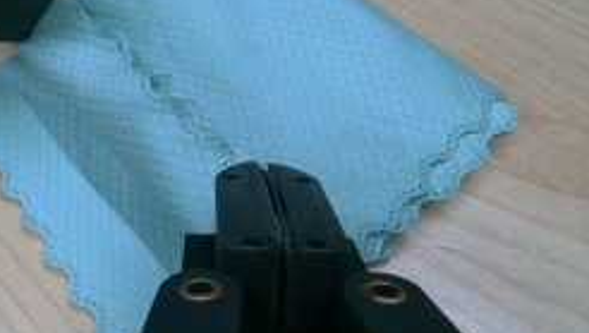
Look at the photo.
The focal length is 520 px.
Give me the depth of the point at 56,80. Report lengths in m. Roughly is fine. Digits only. 0.15
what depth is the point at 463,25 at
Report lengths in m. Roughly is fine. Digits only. 0.18
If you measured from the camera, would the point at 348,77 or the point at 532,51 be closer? point at 348,77
